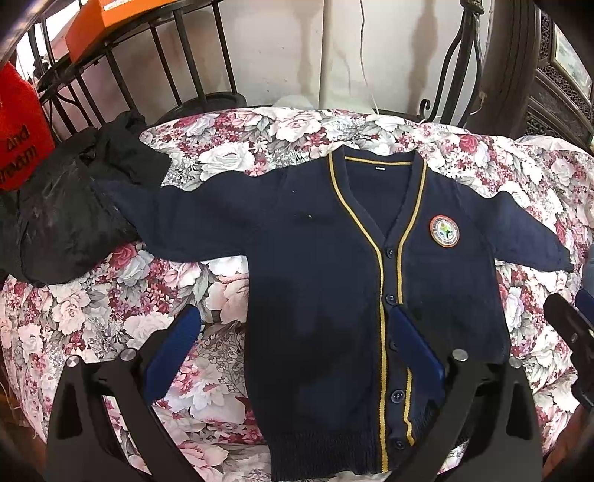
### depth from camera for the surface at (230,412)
187mm.

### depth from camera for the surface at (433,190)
272mm.

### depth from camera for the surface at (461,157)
306mm.

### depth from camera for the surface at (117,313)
243mm.

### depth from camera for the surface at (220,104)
624mm.

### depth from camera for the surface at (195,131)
365mm.

